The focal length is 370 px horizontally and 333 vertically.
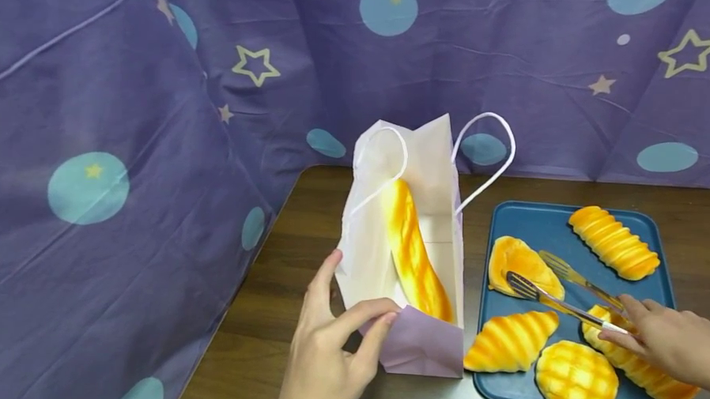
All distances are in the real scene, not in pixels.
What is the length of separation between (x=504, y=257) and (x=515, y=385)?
0.676 feet

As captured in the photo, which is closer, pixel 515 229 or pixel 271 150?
pixel 515 229

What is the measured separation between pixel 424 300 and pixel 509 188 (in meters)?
0.329

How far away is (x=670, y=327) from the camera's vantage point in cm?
34.6

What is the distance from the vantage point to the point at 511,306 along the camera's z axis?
53.3cm

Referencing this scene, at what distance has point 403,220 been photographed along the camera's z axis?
590mm

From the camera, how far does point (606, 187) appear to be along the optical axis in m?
0.666

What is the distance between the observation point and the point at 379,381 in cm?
49.9

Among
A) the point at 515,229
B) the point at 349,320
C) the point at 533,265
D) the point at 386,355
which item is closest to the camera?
the point at 349,320

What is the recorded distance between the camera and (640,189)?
0.645 m

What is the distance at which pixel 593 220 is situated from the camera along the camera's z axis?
0.561 m

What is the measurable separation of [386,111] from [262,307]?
43.6cm

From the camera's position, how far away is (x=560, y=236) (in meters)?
0.591

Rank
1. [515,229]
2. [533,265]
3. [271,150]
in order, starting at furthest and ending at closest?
[271,150]
[515,229]
[533,265]

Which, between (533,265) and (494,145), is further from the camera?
(494,145)

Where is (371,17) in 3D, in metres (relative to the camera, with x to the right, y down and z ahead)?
(0.023, -0.259, 0.503)

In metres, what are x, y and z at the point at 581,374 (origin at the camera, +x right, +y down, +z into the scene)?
(0.281, 0.242, 0.412)

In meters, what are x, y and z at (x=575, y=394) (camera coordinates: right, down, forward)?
(0.269, 0.265, 0.405)

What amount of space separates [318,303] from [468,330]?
11.98 inches

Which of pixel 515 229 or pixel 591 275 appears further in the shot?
pixel 515 229

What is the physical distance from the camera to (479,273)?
579mm

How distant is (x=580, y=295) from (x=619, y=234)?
133mm

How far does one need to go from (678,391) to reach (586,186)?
0.421 metres
